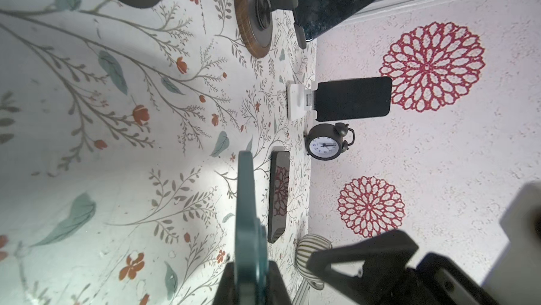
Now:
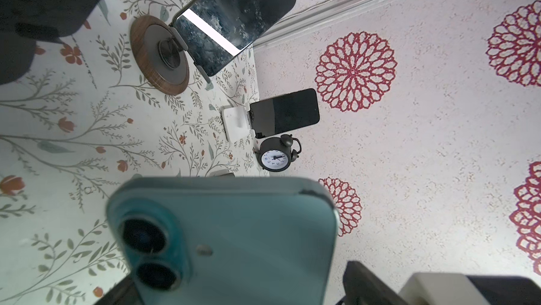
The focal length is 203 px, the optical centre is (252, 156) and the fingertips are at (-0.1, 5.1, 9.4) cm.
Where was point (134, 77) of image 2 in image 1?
[232, 30]
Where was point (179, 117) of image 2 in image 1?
[258, 82]
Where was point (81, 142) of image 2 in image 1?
[190, 87]
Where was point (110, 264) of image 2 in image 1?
[197, 214]
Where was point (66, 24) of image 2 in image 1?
out of view
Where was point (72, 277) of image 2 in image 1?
[171, 218]
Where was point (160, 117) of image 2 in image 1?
[245, 78]
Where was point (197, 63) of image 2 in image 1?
[298, 25]
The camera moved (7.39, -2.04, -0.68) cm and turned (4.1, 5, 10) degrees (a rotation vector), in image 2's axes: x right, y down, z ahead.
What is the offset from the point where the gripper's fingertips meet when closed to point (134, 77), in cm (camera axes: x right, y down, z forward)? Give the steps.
Match in image 1: (232, 30)
Lens distortion: small
With the camera's turn undone = (232, 30) rotated by (-4.1, -5, -10) degrees = (195, 54)
Parallax in x = 195 - 134 = 61 px
Pixels from centre = 195 - 252 = -57 px
Depth = (focal length * move right - pixels from centre * move ahead) / parallax = (203 * 7.39 - (-57) * (-0.68)) / 61 = (1500.17 - 38.76) / 61 = 1461.41 / 61 = 24.0 cm
Right of the camera ≈ -13.9 cm
Down from the camera ≈ -8.6 cm
Offset = (right, down, depth) - fingertips = (-13.9, -8.6, 24.0) - (-0.1, 5.1, 9.4) = (-13.8, -13.7, 14.6) cm
Would closing now pinch that exact spot? no
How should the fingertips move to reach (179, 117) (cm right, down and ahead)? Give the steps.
Match in image 1: (258, 82)
Lens distortion: small
With the camera's turn undone = (258, 82) rotated by (-4.1, -5, -10) degrees = (229, 99)
Parallax in x = 229 - 179 = 50 px
Pixels from centre = 229 - 252 = -23 px
Depth = (focal length * move right - pixels from centre * move ahead) / parallax = (203 * 7.39 - (-23) * (-0.68)) / 50 = (1500.17 - 15.64) / 50 = 1484.53 / 50 = 29.7 cm
Right of the camera ≈ -10.6 cm
Down from the camera ≈ -5.3 cm
Offset = (right, down, depth) - fingertips = (-10.6, -5.3, 29.7) - (-0.1, 5.1, 9.4) = (-10.5, -10.4, 20.3) cm
Would closing now pinch that exact spot? no
